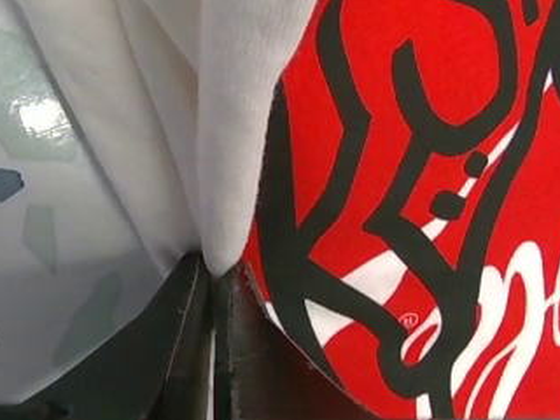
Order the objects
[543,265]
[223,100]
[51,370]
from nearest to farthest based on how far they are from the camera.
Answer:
1. [223,100]
2. [51,370]
3. [543,265]

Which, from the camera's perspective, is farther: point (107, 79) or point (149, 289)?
point (149, 289)

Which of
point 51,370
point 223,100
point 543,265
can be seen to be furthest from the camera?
point 543,265

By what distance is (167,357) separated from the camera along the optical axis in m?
0.091

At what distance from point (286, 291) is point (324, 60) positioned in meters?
0.051

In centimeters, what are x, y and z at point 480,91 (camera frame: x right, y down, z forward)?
(4.7, -2.8, 15.9)

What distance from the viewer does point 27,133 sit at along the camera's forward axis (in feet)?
0.393

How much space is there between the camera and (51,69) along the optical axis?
0.384 feet

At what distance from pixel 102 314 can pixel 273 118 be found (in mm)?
55

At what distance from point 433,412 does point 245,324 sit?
10.4cm

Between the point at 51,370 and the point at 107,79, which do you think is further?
the point at 51,370

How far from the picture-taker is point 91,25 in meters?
0.112

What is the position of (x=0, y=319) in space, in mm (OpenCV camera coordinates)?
(-54, 21, 130)

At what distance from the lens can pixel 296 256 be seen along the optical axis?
0.490 feet

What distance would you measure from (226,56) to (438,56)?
61 mm

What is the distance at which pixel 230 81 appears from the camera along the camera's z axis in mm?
109

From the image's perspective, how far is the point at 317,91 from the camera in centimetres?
13.7

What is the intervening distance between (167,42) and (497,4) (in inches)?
3.22

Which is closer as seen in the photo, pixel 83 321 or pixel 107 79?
pixel 107 79

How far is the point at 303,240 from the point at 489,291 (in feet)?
0.204

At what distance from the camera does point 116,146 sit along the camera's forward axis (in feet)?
0.414

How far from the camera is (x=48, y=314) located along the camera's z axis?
13.6 cm

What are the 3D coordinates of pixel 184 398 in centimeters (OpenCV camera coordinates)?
(-1.1, 2.2, 8.0)
